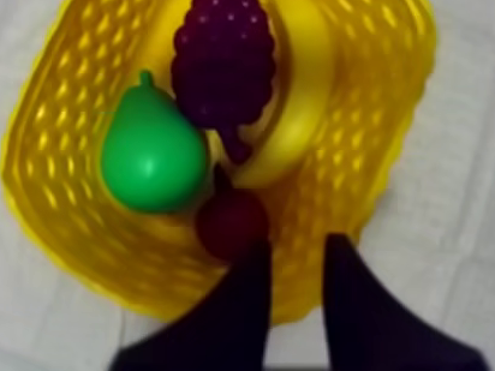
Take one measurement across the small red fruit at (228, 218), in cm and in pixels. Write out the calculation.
Real size ≈ 4.4 cm
Opposite edges: (205, 249), (250, 191)
Size in the image = sqrt((250 - 205)^2 + (249 - 191)^2) = 73 px
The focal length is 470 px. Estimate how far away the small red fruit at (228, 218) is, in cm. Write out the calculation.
Depth = focal length * real size / size in the image = 470 * 4.4 / 73 = 28.3 cm
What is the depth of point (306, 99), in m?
0.287
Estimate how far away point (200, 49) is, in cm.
24.7
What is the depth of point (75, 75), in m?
0.223
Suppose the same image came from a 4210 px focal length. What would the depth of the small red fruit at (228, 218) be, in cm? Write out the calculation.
Depth = focal length * real size / size in the image = 4210 * 4.4 / 73 = 253.8 cm
